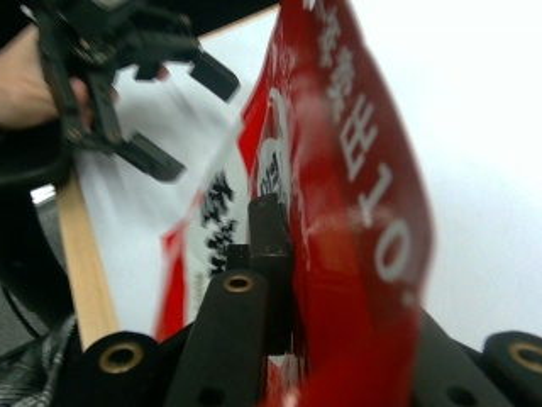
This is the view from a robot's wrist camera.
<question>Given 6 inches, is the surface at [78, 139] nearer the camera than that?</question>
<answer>No.</answer>
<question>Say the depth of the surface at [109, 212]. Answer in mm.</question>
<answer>Its depth is about 285 millimeters.</answer>
